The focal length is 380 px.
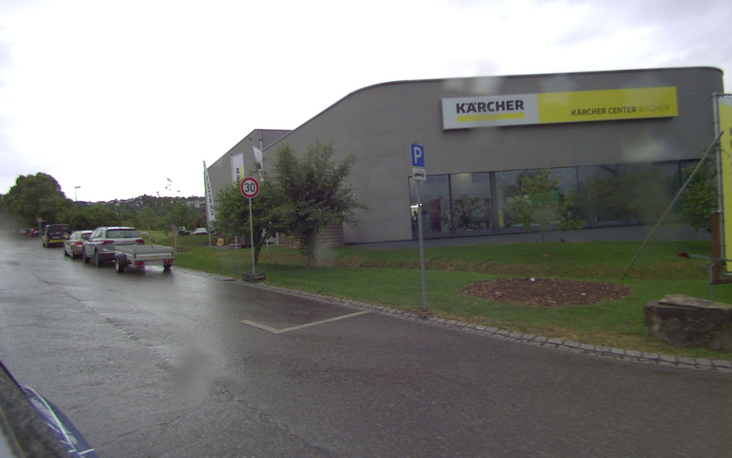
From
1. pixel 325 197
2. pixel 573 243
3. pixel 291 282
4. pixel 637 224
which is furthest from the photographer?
pixel 637 224

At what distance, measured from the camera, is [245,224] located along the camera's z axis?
542 inches

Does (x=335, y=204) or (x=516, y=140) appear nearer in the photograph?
(x=335, y=204)

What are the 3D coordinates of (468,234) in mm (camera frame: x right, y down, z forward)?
(5082, 293, 19139)

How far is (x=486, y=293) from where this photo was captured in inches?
332

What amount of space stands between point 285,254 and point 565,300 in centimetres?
1374

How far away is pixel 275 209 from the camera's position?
11386 mm

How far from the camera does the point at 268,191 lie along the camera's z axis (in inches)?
524

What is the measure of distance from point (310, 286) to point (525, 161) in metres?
14.2

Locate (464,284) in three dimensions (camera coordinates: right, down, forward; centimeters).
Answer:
(245, 135, 960)

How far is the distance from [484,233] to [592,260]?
563 cm

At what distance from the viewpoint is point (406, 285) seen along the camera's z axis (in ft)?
31.7

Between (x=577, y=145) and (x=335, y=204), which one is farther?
(x=577, y=145)

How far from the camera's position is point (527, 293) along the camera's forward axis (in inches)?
327

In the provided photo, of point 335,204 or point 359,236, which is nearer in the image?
point 335,204

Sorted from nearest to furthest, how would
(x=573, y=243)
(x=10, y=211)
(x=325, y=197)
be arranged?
(x=325, y=197) → (x=573, y=243) → (x=10, y=211)

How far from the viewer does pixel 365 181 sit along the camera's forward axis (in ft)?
64.0

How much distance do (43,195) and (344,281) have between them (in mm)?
72390

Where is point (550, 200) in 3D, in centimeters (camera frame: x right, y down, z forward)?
(676, -101, 1424)

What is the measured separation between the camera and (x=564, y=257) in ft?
48.3

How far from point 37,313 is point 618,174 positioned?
32.9m

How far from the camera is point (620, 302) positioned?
727cm

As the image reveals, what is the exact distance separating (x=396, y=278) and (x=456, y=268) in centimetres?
461
